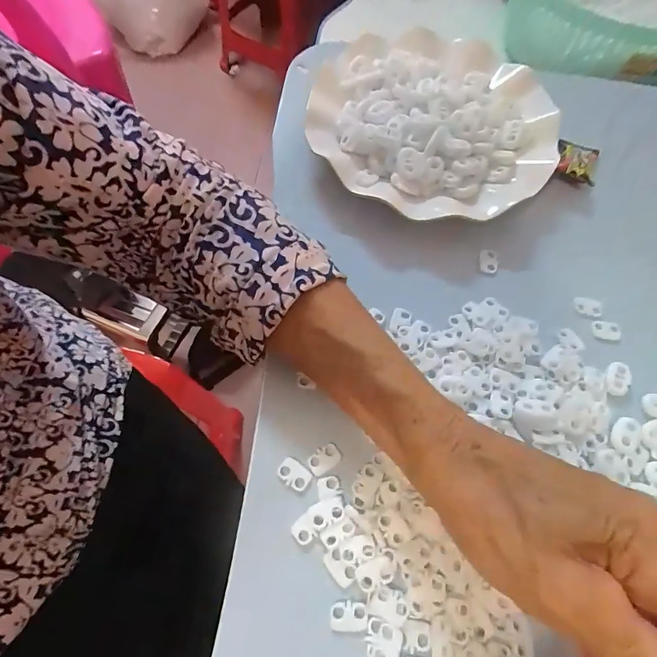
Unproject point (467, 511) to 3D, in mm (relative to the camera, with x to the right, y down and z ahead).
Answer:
(51, 67, 159)

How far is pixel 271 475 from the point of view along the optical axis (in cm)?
23.6

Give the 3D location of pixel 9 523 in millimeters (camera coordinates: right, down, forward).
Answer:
(-208, 127, 282)

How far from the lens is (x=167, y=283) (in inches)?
10.86

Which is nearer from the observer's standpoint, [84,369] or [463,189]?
[463,189]

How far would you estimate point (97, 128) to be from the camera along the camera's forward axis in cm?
20.8

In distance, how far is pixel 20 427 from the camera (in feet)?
1.000

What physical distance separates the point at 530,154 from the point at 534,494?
0.267 meters

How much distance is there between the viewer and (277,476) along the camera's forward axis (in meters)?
0.236

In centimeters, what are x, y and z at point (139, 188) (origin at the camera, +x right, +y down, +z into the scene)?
(-10.0, -7.4, 22.9)

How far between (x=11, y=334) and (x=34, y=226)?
91mm

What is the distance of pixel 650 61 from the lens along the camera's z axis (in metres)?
0.425

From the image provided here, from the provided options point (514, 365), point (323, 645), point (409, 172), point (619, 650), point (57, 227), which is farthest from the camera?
point (409, 172)

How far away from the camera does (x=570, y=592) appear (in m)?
0.138

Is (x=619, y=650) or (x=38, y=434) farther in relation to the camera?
(x=38, y=434)

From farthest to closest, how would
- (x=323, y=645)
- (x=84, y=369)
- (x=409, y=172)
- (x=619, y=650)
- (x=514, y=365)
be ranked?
(x=84, y=369), (x=409, y=172), (x=514, y=365), (x=323, y=645), (x=619, y=650)

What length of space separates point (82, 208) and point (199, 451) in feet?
0.922

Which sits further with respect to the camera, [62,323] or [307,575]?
[62,323]

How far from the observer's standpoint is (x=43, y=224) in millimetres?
225

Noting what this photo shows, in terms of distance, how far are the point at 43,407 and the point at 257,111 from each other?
174.0 cm

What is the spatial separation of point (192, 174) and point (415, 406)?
177 mm

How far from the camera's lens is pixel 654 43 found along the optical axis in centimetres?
40.9

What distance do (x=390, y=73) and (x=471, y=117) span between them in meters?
0.075
